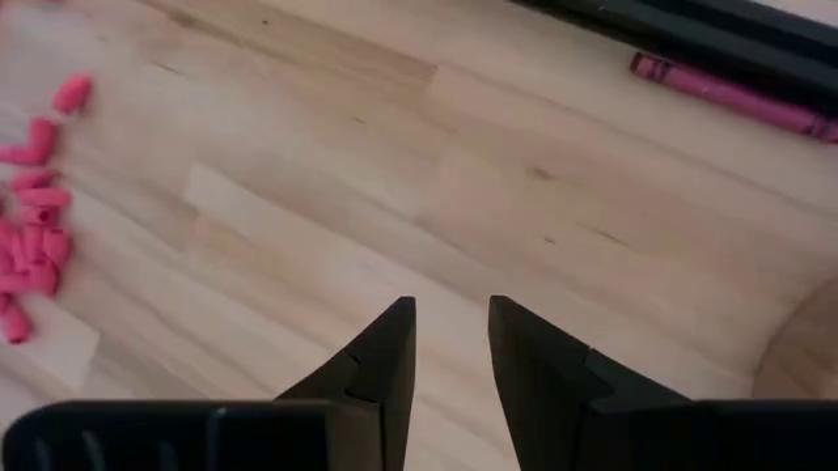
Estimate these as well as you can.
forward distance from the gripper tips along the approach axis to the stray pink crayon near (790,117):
2.7in
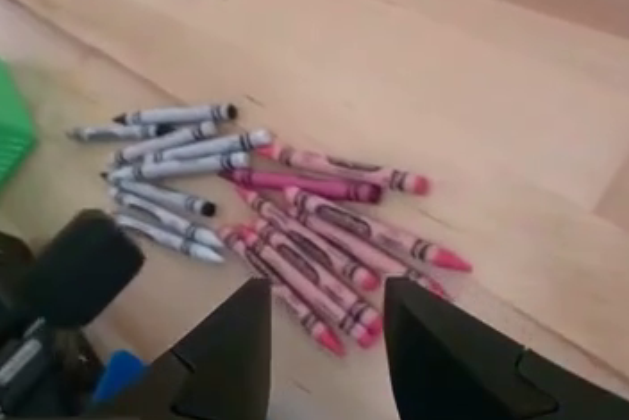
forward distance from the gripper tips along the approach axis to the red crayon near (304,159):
7.1in
